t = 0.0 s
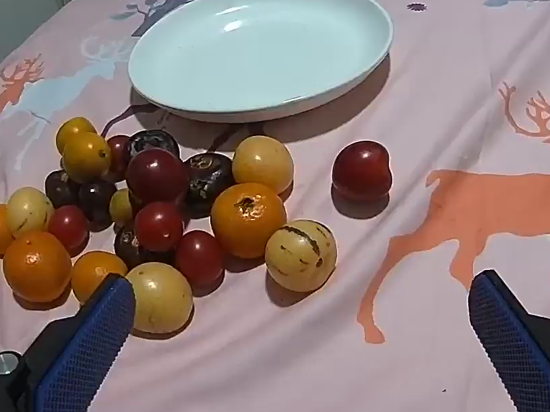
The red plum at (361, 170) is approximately 37 mm in width.
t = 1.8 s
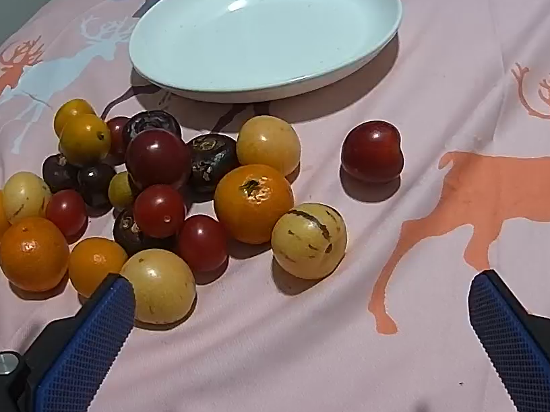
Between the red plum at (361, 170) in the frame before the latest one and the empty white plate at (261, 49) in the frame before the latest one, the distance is 217 mm.
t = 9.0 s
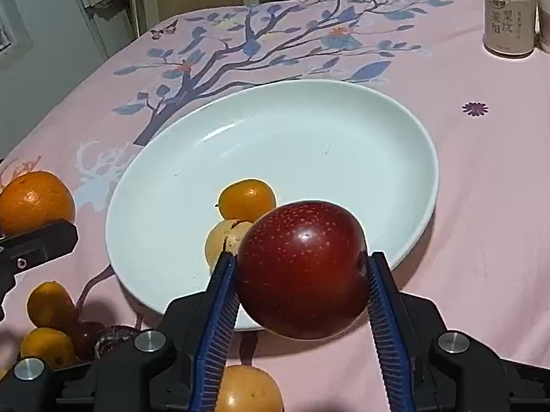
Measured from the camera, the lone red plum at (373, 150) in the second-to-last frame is 239 mm away.
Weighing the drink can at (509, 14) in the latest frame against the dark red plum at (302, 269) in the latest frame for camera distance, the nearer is the dark red plum.
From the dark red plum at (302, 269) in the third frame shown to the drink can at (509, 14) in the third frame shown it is 438 mm.
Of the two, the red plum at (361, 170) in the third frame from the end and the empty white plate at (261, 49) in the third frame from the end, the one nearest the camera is the red plum.
